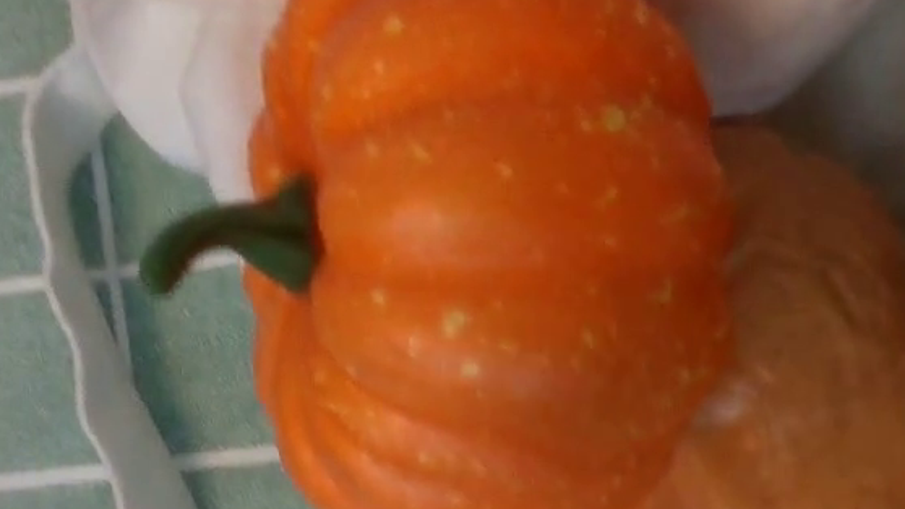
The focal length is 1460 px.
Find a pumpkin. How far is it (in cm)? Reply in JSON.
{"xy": [484, 229], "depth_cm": 17.4}
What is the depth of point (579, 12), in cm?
18.1
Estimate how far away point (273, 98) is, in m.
0.206
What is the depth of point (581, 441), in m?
0.188
